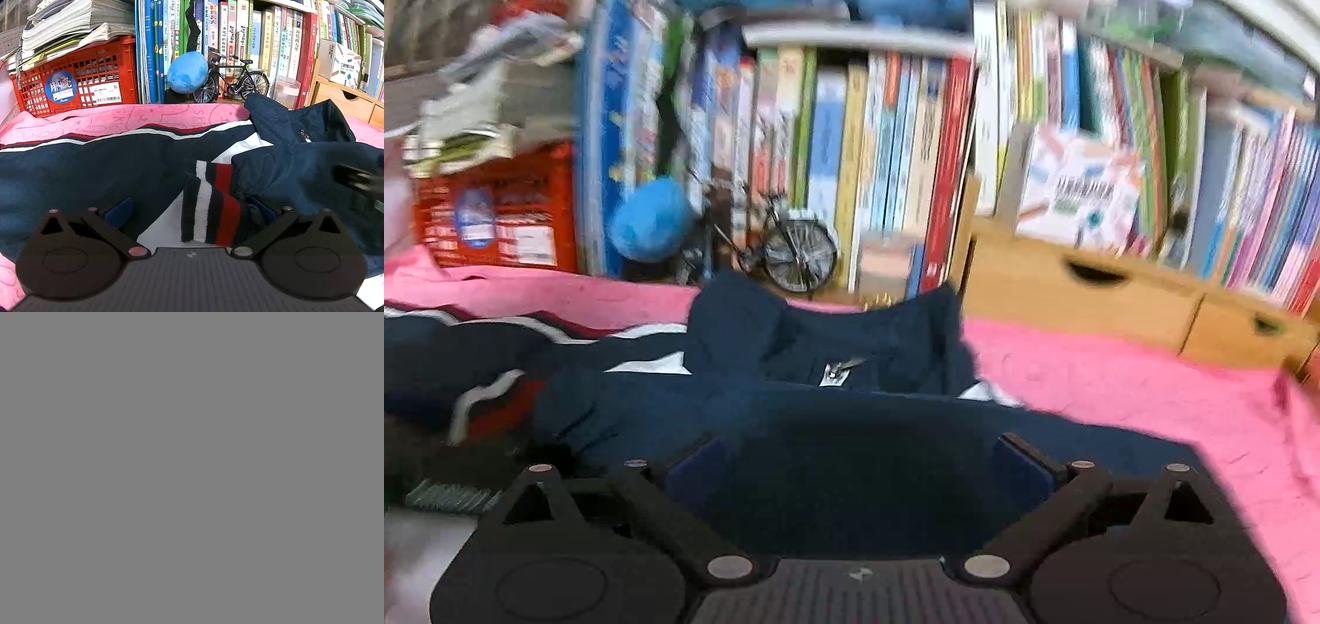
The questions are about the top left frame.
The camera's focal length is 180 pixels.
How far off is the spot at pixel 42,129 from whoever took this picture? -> 0.258 m
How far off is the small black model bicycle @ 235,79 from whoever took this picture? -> 0.323 m
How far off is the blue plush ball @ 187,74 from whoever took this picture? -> 0.261 m
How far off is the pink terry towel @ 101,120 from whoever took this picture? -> 0.271 m
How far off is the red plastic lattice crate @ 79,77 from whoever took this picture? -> 0.276 m
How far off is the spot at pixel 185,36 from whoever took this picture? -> 0.266 m
